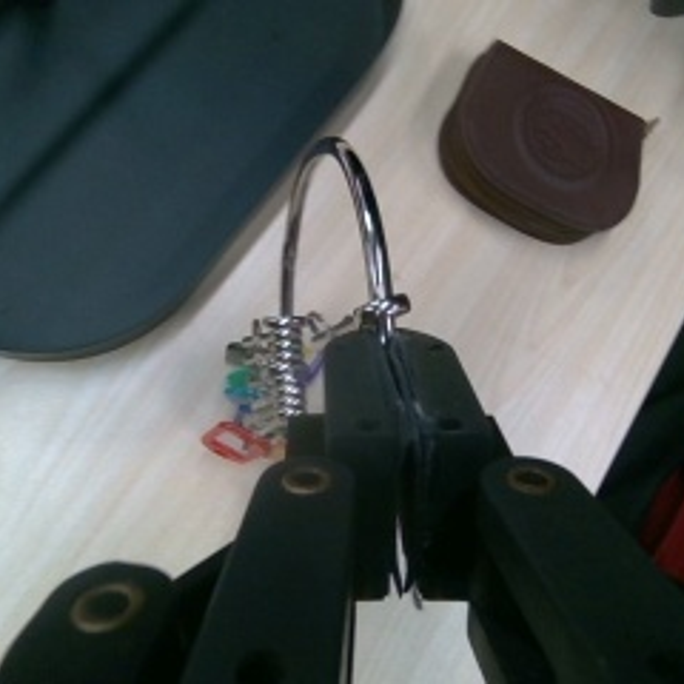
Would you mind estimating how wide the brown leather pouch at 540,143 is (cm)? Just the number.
10.7
